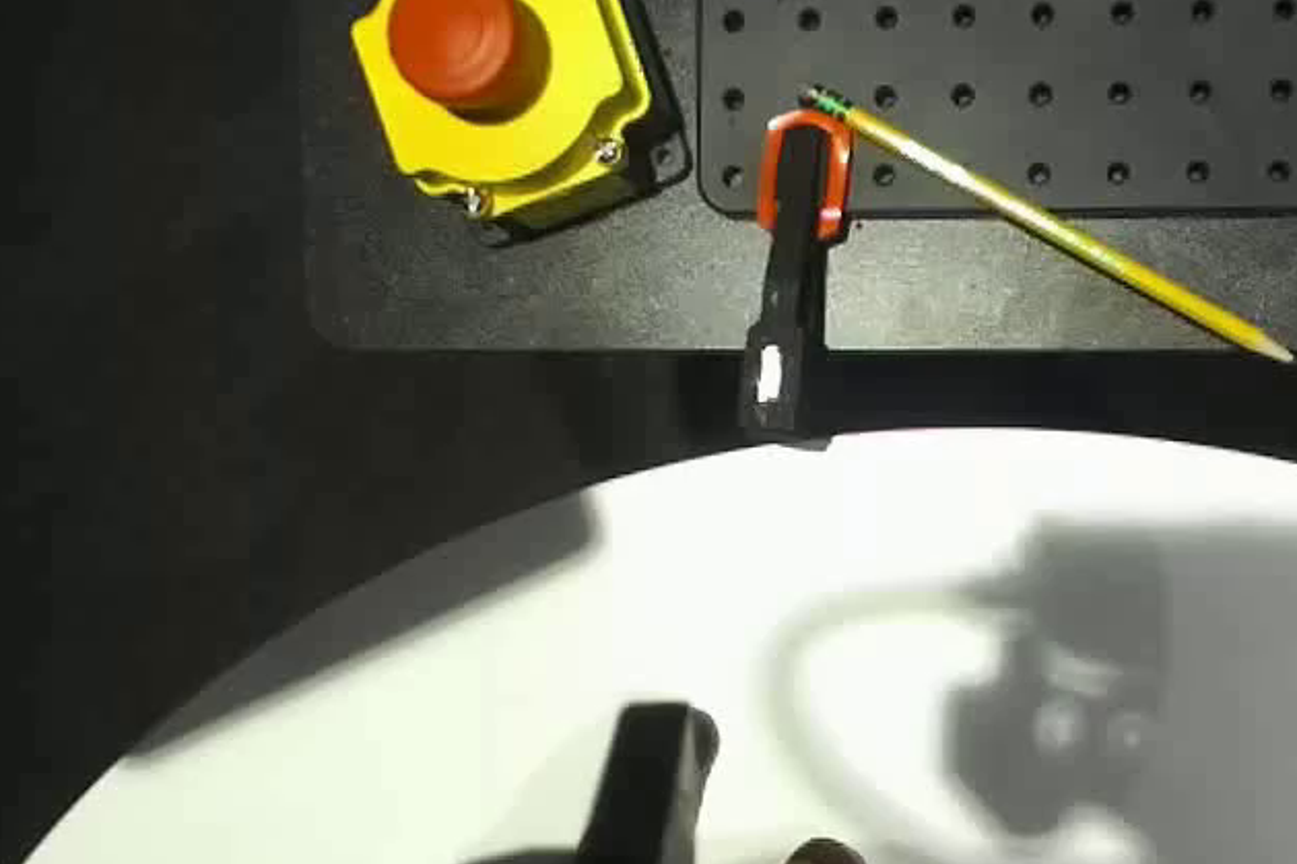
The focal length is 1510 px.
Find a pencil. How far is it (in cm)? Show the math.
Location: (1056, 229)
Edge pixels: (803, 92), (1291, 361)
Span in the image = sqrt((1291 - 803)**2 + (361 - 92)**2) = 557 px
True span ~ 18.5 cm
Distance = focal length * true span / span in the image = 1510 * 18.5 / 557 = 50.2 cm
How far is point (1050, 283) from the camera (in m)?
0.519
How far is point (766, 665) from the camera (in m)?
0.571
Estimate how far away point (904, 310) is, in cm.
52.7
